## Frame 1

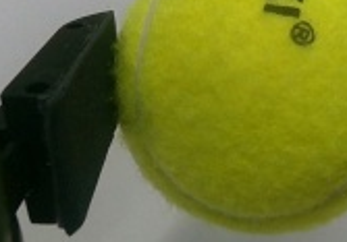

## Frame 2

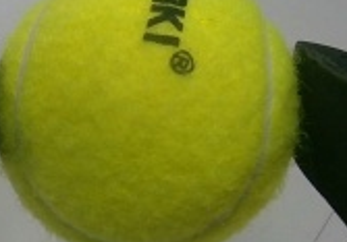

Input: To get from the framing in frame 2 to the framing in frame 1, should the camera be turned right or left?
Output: Left.
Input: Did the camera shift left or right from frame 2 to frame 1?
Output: Left.
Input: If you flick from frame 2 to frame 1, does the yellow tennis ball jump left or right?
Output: Right.
